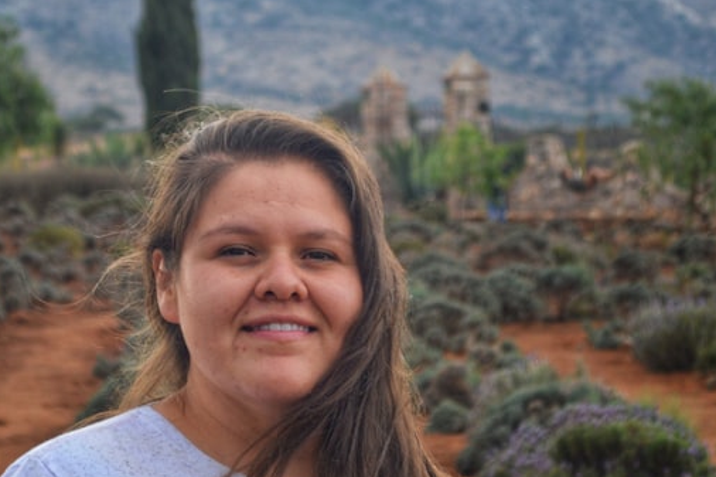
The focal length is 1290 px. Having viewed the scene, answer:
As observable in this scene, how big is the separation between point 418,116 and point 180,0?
16.3 meters

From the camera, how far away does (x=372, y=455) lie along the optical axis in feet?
6.36

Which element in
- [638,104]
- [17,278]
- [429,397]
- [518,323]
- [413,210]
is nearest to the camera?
[429,397]

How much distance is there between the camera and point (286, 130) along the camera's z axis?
2049 mm

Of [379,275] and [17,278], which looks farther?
[17,278]

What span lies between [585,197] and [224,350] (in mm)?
26317

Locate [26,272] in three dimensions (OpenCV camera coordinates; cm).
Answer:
(-461, 47, 1760)

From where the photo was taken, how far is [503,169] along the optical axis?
31067 millimetres

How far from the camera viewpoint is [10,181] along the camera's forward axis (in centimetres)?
3053

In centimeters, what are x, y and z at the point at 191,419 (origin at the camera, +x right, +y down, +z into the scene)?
(-25, 27, 193)

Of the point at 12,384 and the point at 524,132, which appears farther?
the point at 524,132

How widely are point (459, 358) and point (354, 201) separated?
931 centimetres

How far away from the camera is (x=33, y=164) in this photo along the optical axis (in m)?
35.6

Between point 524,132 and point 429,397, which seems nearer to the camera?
point 429,397

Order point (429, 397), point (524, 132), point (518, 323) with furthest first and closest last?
1. point (524, 132)
2. point (518, 323)
3. point (429, 397)

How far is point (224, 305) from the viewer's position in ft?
6.28

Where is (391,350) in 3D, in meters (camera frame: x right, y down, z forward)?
(0.05, 0.18, 2.09)

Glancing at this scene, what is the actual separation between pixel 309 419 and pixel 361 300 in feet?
0.74

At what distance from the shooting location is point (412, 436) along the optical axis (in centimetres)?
205

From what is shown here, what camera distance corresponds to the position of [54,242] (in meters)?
21.7

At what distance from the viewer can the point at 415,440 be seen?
206 centimetres

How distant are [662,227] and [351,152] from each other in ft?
66.7

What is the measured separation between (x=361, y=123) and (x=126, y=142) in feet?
27.4
